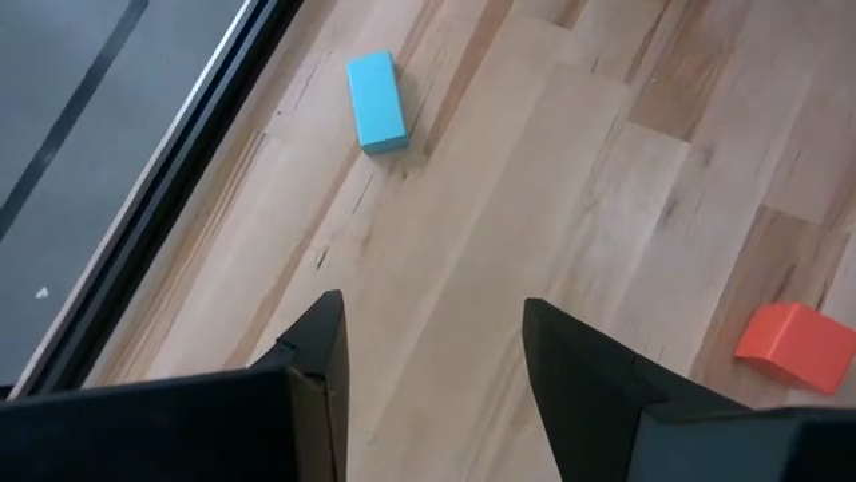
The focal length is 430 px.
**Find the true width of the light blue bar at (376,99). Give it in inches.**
1.1 in

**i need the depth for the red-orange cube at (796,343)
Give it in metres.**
0.187 m

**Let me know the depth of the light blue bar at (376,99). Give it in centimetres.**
26.4 cm

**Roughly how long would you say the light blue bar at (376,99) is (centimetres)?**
6.4 cm

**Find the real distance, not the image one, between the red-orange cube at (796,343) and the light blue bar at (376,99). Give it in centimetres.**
24.6 cm

